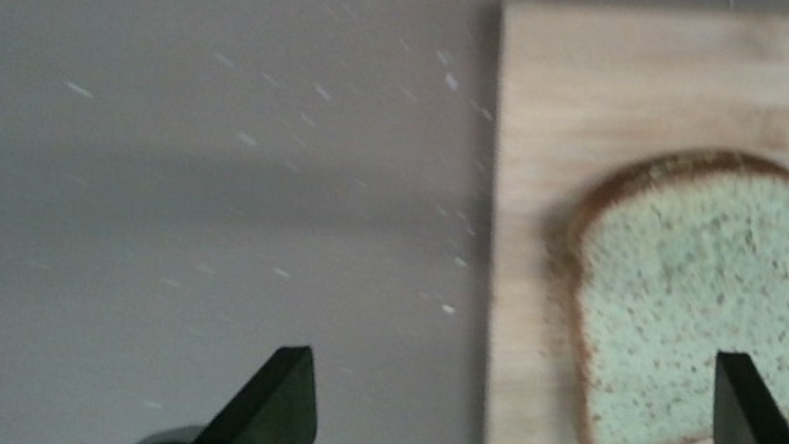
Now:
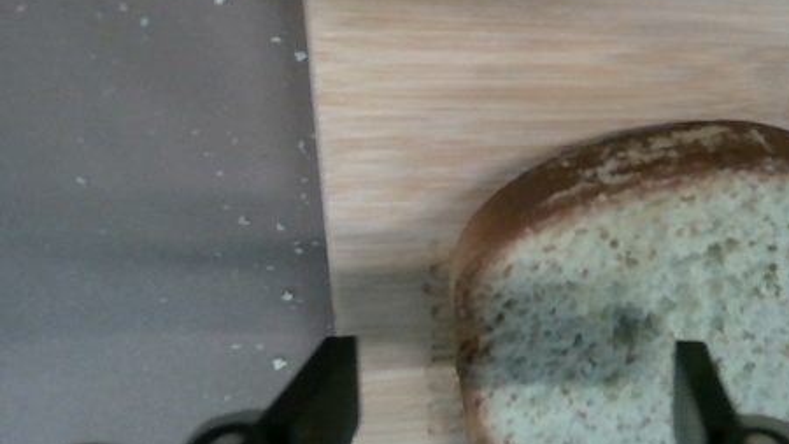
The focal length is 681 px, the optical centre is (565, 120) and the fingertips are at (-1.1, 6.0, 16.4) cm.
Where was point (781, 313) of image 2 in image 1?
[757, 264]
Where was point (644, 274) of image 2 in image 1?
[676, 236]
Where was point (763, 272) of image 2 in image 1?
[744, 236]
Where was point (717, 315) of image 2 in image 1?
[719, 263]
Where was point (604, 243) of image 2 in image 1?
[653, 214]
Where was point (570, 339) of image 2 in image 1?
[634, 275]
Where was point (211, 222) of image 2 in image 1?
[424, 211]
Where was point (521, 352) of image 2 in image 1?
[606, 281]
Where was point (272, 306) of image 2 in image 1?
[450, 266]
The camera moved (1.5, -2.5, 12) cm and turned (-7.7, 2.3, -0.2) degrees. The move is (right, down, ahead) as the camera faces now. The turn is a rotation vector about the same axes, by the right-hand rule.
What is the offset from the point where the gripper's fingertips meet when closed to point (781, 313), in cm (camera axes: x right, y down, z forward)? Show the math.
In image 1: (757, 264)
Lens distortion: small
Corrected for the turn = (757, 264) rotated by (7.7, -2.3, 0.2) degrees = (724, 170)
Shift in y = 170 - 313 = -143 px
Pixels from centre = 170 - 120 = 50 px
Depth = (focal length * move down - pixels from centre * move ahead) / shift = (681 * (-2.5) - 50 * 12) / (-143) = (-1702.5 - 600) / (-143) = -2302.5 / (-143) = 16.1 cm
Right of the camera = (x - centre x) * depth / focal length = (781 - 565) * 16.1 / 681 = 5.1 cm
Down from the camera = (y - centre y) * depth / focal length = (313 - 120) * 16.1 / 681 = 4.6 cm
From the fingertips = (right, down, depth) - fingertips = (5.1, 4.6, 16.1) - (-1.1, 6.0, 16.4) = (6.2, -1.4, -0.3) cm
Between the fingers? no
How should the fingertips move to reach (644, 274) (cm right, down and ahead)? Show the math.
In image 1: (676, 236)
Lens distortion: small
Corrected for the turn = (676, 236) rotated by (7.7, -2.3, 0.2) degrees = (647, 143)
Shift in y = 143 - 274 = -131 px
Pixels from centre = 143 - 120 = 23 px
Depth = (focal length * move down - pixels from centre * move ahead) / shift = (681 * (-2.5) - 23 * 12) / (-131) = (-1702.5 - 276) / (-131) = -1978.5 / (-131) = 15.1 cm
Right of the camera = (x - centre x) * depth / focal length = (644 - 565) * 15.1 / 681 = 1.8 cm
Down from the camera = (y - centre y) * depth / focal length = (274 - 120) * 15.1 / 681 = 3.4 cm
From the fingertips = (right, down, depth) - fingertips = (1.8, 3.4, 15.1) - (-1.1, 6.0, 16.4) = (2.9, -2.6, -1.3) cm
Between the fingers? no
